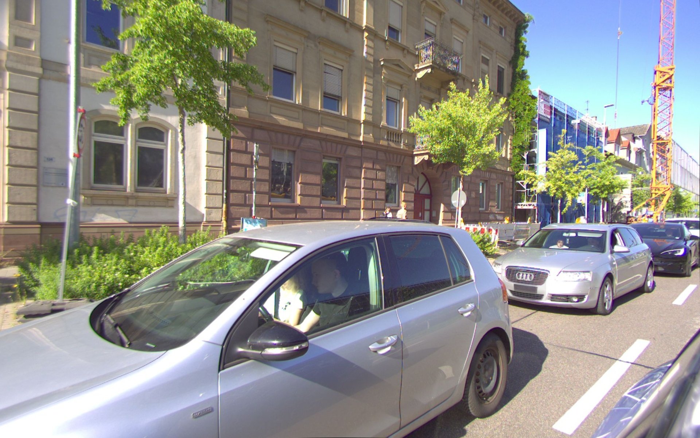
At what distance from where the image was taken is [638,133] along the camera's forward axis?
172ft

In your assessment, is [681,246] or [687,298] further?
[681,246]

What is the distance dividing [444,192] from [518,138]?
29.3 ft

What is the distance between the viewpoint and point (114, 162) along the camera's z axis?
33.0 ft

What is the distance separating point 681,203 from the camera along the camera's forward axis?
4948 cm

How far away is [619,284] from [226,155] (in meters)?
10.6

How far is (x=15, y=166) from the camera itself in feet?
27.9

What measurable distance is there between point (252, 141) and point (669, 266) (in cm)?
1263

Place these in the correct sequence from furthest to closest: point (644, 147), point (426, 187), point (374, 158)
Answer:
point (644, 147) → point (426, 187) → point (374, 158)

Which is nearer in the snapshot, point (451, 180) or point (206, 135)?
point (206, 135)

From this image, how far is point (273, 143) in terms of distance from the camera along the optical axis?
42.5 feet

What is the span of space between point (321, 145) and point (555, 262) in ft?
33.1

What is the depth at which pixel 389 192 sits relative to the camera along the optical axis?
1813 centimetres

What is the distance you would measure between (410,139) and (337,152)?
15.8 feet

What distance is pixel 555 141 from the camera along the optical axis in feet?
85.3

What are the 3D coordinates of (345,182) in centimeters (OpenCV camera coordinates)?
(1, -131, 1518)

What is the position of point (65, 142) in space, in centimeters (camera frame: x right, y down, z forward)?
(-709, -176, 918)

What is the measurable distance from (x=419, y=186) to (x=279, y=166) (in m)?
8.89

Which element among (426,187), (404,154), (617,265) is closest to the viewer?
(617,265)

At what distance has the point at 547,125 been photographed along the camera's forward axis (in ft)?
82.6

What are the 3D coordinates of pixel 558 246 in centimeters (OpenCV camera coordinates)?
(390, 56, 661)

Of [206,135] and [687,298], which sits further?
[206,135]

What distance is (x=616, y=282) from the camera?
19.9ft
